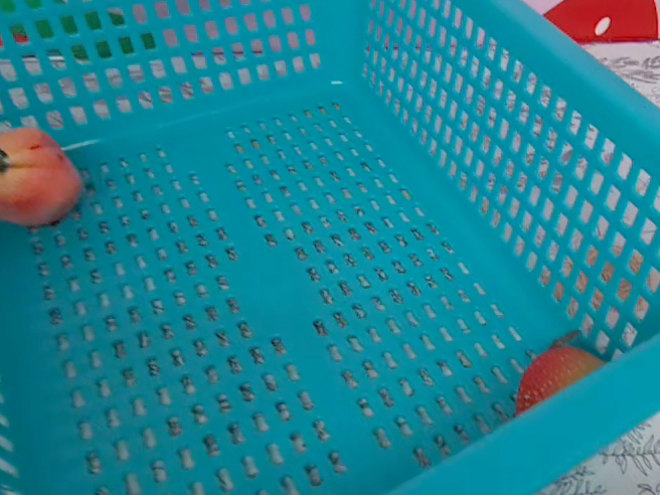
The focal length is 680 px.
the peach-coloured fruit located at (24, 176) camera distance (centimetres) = 35.5
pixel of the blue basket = (517, 131)
